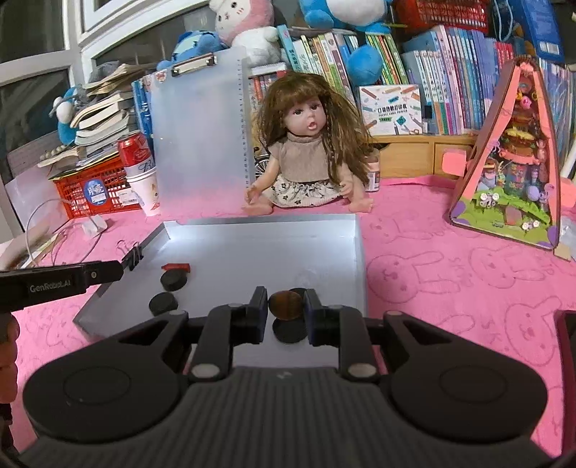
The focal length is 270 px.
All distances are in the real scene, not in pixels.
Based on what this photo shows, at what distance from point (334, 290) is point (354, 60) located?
1.338 ft

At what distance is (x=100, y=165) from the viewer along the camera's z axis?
0.54 metres

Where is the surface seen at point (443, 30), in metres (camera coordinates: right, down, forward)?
(0.312, -0.393, 0.348)

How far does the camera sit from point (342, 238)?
35.0 cm

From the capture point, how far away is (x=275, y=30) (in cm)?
45.1

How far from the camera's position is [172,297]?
277mm

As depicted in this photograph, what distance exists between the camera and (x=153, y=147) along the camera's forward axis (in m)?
0.52

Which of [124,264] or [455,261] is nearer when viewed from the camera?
[455,261]

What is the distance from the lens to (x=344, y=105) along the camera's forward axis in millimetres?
400

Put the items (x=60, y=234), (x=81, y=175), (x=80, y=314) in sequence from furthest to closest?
(x=81, y=175)
(x=60, y=234)
(x=80, y=314)

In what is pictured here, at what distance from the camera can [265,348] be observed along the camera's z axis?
224mm

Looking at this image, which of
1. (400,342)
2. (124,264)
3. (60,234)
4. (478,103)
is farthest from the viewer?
(60,234)

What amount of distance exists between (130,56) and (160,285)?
0.81 metres

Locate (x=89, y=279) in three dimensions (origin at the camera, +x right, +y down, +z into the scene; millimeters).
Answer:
(-140, 36, 153)

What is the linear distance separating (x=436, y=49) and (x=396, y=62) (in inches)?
3.70

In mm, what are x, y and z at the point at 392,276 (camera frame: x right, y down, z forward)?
(120, 52, 280)

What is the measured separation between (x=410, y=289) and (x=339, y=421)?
0.25m

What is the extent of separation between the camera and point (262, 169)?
47.5 centimetres

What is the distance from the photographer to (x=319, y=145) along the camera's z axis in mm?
424

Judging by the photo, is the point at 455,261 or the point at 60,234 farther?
the point at 60,234

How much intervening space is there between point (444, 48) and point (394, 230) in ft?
1.26

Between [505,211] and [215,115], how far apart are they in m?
0.51

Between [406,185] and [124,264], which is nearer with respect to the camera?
[124,264]
